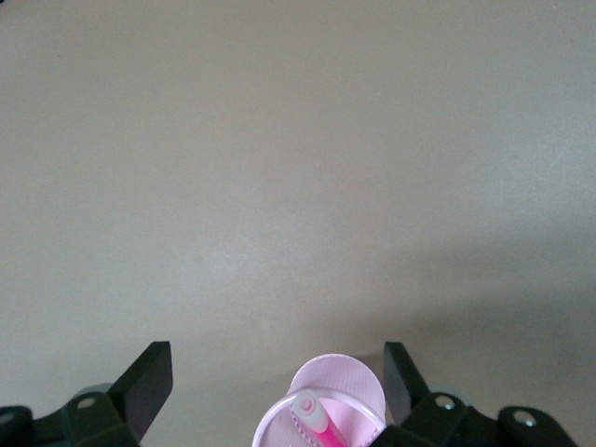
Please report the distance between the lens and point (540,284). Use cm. Approx. 29.0 cm.
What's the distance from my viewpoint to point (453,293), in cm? Approx. 30.1 cm.
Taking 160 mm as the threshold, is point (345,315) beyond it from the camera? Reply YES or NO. YES.
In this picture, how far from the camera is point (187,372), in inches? Approx. 13.2 in.
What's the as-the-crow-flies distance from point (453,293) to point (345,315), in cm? Approx. 9.2 cm.
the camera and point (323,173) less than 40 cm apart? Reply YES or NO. YES.
